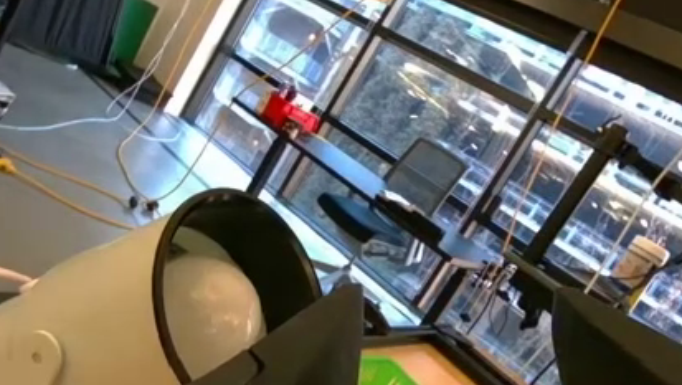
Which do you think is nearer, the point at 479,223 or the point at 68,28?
the point at 479,223

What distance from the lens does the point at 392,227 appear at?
2996 millimetres

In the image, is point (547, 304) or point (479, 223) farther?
point (479, 223)

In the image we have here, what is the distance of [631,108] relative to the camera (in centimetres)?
310.5

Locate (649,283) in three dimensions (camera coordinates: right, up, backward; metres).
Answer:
(0.916, -0.269, -1.474)

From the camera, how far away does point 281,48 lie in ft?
15.711

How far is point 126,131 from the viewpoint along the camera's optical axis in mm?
4243

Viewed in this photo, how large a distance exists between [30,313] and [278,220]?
0.114 meters

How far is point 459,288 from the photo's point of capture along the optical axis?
2.496 m

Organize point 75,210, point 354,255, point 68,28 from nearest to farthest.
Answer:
1. point 75,210
2. point 354,255
3. point 68,28

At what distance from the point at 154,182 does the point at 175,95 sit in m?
1.741

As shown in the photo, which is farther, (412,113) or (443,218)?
(412,113)

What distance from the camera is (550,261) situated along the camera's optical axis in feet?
4.238

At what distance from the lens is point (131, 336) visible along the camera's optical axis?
0.210m

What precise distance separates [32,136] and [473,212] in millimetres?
2674

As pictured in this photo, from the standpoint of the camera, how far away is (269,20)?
4894 mm

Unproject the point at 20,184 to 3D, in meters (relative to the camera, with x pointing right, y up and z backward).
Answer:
(-1.458, 0.033, -2.640)

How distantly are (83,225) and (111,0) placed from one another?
3.040m

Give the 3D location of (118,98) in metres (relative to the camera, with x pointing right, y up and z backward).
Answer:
(-1.858, 0.787, -4.796)

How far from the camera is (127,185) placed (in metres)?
3.264

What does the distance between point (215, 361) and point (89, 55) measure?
5.297m

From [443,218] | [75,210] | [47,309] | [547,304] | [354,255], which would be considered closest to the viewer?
[47,309]

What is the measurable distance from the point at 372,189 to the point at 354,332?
233.6 centimetres
